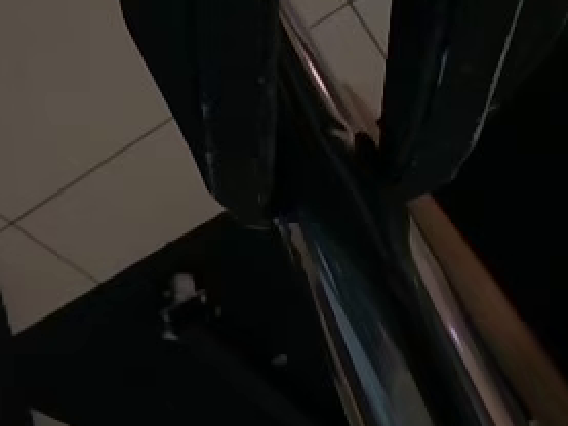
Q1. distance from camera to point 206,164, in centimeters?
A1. 9.7

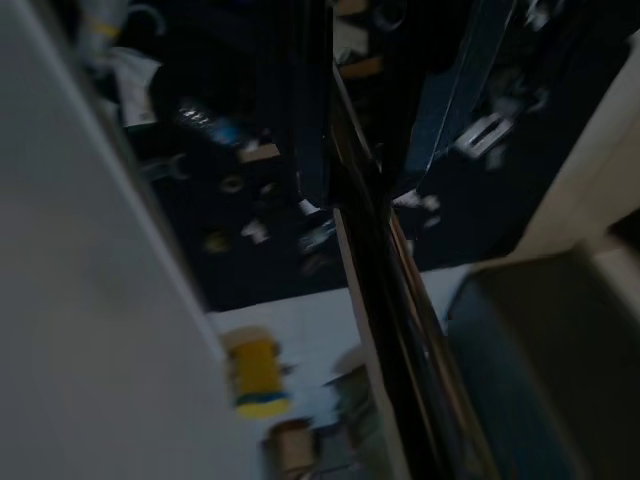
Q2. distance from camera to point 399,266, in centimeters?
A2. 8.6

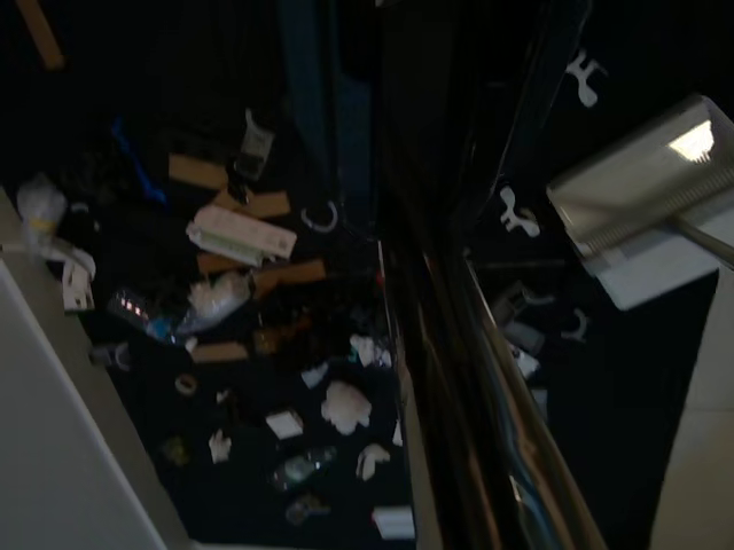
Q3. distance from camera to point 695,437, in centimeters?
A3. 82.0

